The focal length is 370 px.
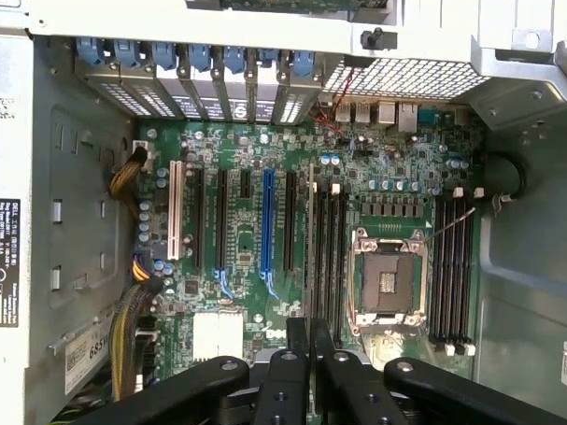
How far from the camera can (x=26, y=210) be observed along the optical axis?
179 millimetres

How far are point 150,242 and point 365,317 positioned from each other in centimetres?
21.0

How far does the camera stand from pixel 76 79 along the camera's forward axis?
220mm

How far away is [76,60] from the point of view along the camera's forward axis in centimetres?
21.6

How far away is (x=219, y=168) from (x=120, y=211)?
0.300 ft

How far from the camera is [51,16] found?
17.4 cm

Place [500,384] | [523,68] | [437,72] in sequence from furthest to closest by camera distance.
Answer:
[500,384], [437,72], [523,68]

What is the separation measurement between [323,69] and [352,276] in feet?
0.628

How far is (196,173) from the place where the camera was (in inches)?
12.68

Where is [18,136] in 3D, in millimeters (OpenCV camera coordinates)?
(-131, -37, 179)

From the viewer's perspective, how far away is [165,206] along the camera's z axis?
32.7 centimetres

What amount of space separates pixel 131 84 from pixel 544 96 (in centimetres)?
26.0

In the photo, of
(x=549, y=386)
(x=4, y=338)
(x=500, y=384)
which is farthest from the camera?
(x=500, y=384)

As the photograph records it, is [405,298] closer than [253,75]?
No

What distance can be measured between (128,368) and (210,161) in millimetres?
181

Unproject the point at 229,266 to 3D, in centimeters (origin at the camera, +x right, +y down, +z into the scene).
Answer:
(-5.0, 5.0, 33.6)

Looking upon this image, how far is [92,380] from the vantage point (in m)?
0.296

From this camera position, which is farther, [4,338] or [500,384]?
[500,384]

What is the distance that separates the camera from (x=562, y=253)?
10.34 inches

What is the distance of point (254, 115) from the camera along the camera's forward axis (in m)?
0.306

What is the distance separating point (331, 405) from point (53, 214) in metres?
0.183

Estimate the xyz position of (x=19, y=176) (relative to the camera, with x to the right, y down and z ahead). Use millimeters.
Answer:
(-131, -18, 179)

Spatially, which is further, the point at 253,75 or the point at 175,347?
the point at 175,347
